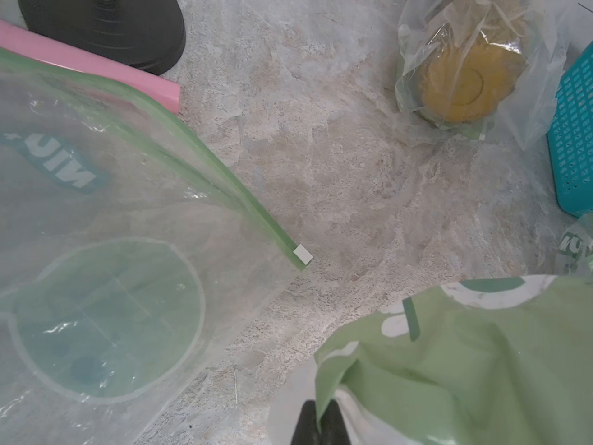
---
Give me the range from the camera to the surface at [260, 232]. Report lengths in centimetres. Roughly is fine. 25 cm
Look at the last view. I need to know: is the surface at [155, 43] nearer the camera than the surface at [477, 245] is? Yes
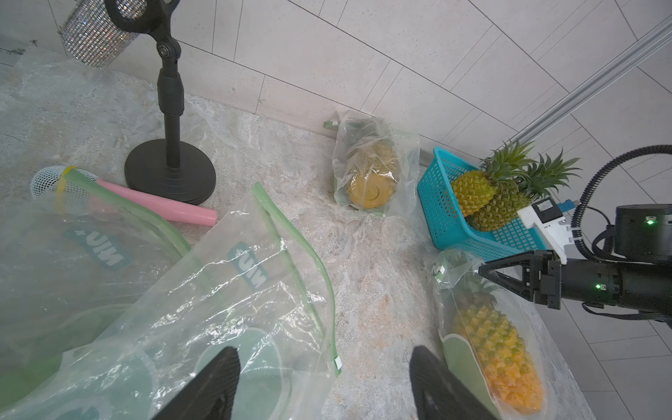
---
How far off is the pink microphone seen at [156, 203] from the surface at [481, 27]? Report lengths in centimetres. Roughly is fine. 64 cm
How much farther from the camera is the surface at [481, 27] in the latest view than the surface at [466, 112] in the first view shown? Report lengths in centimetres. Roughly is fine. 16 cm
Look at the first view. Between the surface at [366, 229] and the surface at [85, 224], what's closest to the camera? The surface at [85, 224]
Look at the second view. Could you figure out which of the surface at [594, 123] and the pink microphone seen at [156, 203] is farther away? The surface at [594, 123]
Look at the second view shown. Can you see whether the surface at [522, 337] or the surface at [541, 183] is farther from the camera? The surface at [541, 183]
